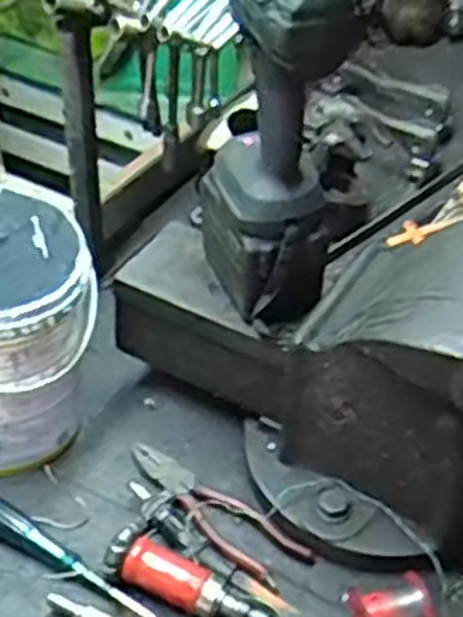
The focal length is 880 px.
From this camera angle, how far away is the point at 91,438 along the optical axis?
849 mm

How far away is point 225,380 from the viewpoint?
2.637 ft

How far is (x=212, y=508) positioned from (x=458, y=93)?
2.577 feet

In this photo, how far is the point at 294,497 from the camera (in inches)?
29.76

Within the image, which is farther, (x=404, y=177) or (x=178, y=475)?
(x=404, y=177)

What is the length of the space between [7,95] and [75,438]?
2.754 feet

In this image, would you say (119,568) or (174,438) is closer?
(119,568)

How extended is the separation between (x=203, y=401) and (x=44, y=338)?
22.0 cm

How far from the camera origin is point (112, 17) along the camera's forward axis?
2.547 feet

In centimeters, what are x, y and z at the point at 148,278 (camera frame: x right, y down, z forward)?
(-7.5, -2.6, 80.5)

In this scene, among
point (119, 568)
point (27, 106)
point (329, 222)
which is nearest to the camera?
point (119, 568)

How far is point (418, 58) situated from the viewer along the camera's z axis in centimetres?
132.5

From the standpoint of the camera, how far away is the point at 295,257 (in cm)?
70.6

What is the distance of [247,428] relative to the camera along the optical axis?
2.720ft

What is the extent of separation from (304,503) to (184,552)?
0.367 feet

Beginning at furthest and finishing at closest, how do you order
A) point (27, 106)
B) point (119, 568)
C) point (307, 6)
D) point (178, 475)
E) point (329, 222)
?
point (27, 106)
point (329, 222)
point (178, 475)
point (119, 568)
point (307, 6)

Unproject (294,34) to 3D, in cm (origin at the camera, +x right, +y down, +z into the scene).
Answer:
(3.8, -16.6, 55.5)

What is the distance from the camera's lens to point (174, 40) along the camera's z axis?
79.3 cm

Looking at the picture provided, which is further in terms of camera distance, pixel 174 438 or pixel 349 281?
pixel 174 438

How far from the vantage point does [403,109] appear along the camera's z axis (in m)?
1.200

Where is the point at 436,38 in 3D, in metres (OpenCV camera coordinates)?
(0.313, -0.407, 1.384)

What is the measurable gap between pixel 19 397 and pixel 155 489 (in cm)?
15.2

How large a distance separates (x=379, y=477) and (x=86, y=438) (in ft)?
0.938
